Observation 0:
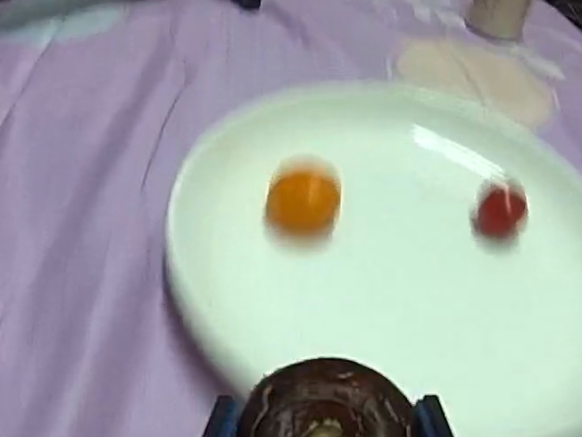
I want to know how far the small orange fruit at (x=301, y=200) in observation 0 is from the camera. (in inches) 10.7
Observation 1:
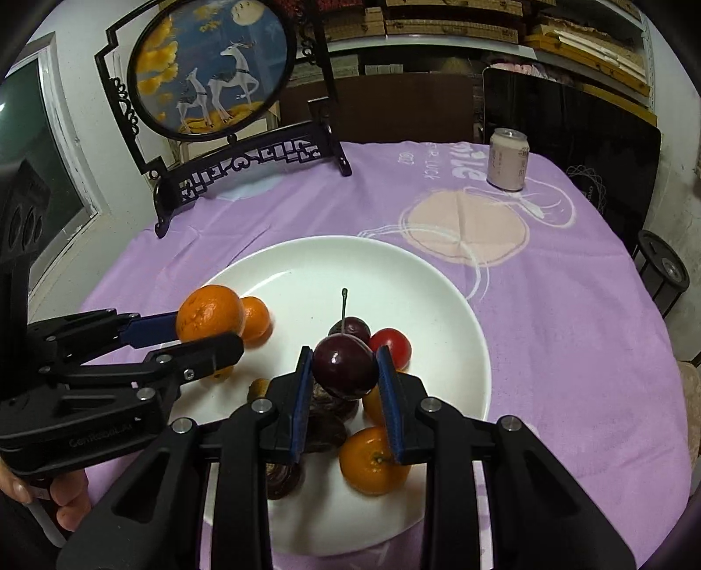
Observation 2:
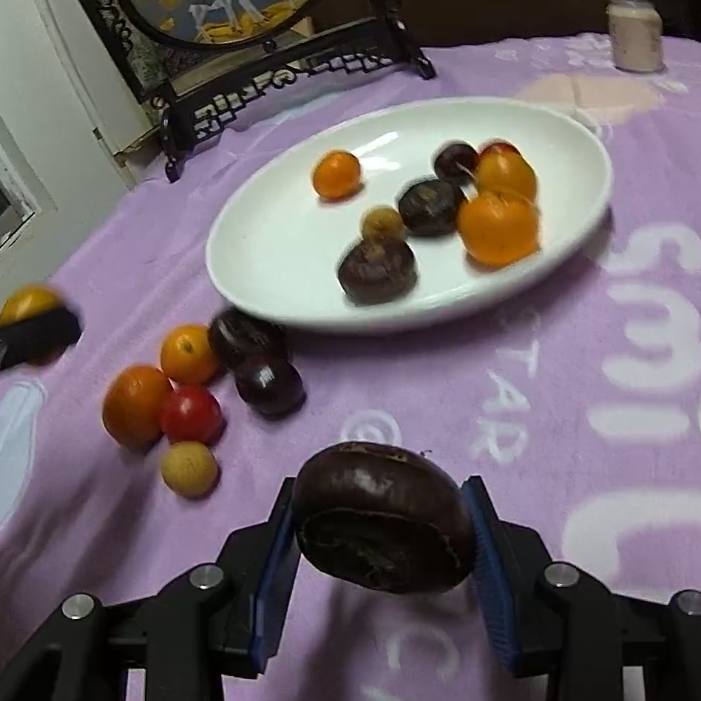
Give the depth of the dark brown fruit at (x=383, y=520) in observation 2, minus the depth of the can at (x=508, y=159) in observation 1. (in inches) -8.8
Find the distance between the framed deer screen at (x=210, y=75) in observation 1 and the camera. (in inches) 12.0
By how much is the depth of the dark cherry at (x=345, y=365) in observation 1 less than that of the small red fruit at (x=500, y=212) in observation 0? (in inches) 7.7
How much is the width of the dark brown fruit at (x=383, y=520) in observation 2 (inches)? 1.5
